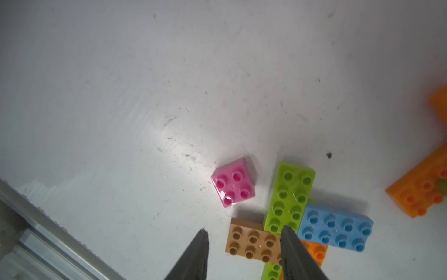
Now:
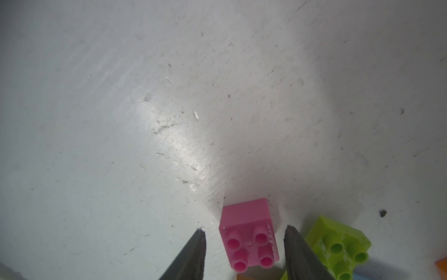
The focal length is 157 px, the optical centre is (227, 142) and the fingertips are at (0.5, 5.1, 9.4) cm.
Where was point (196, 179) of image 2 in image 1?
[194, 152]
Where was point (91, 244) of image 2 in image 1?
[130, 214]
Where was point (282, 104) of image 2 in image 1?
[239, 91]
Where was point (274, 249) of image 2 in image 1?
[250, 188]
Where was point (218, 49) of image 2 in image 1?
[195, 66]
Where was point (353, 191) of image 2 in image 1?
[302, 142]
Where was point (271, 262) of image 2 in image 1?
[249, 197]
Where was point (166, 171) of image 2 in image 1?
[174, 149]
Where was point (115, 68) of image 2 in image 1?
[137, 90]
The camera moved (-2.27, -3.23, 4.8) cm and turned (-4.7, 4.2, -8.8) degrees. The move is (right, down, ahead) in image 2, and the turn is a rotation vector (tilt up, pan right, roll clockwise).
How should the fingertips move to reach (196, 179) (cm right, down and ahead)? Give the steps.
Match in image 1: (194, 152)
Lens distortion: small
Without the rotation = (194, 152) rotated by (4.7, -4.2, 8.8) degrees = (182, 133)
Disparity in y = 133 - 179 = -46 px
Pixels from centre = 133 - 142 = -9 px
Depth = (focal length × move down - pixels from centre × move ahead) / disparity = (157 × (-3.23) - (-9) × 4.8) / (-46) = (-507.11 - (-43.2)) / (-46) = -463.91 / (-46) = 10.1 cm
Right of the camera ≈ -2.0 cm
Down from the camera ≈ 2.2 cm
From the fingertips = (right, down, depth) - fingertips = (-2.0, 2.2, 10.1) - (0.5, 5.1, 9.4) = (-2.5, -2.9, 0.7) cm
Would the fingertips close on that exact spot? no
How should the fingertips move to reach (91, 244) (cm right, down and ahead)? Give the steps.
Match in image 1: (130, 214)
Lens distortion: small
Without the rotation = (130, 214) rotated by (4.7, -4.2, 8.8) degrees = (107, 186)
Disparity in y = 186 - 244 = -58 px
Pixels from centre = 186 - 142 = 44 px
Depth = (focal length × move down - pixels from centre × move ahead) / disparity = (157 × (-3.23) - 44 × 4.8) / (-58) = (-507.11 - 211.2) / (-58) = -718.31 / (-58) = 12.4 cm
Right of the camera ≈ -10.9 cm
Down from the camera ≈ 7.5 cm
From the fingertips = (right, down, depth) - fingertips = (-10.9, 7.5, 12.4) - (0.5, 5.1, 9.4) = (-11.4, 2.4, 3.0) cm
Would the fingertips close on that exact spot? no
